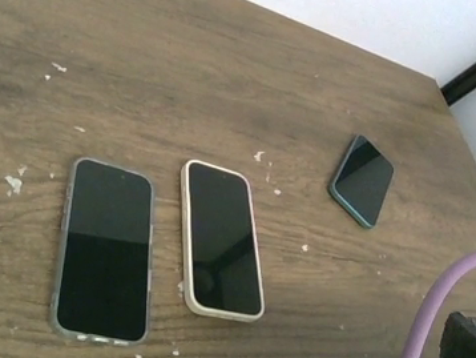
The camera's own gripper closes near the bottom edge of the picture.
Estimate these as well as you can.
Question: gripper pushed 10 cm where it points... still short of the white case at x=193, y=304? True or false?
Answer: True

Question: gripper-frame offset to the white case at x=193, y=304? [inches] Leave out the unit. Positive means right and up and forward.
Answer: [-0.1, -8.3, 10.4]

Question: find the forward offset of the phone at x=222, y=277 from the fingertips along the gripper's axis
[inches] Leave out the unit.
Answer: 11.7

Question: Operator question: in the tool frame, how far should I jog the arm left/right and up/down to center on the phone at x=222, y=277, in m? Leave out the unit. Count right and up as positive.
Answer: [0.024, -0.209]

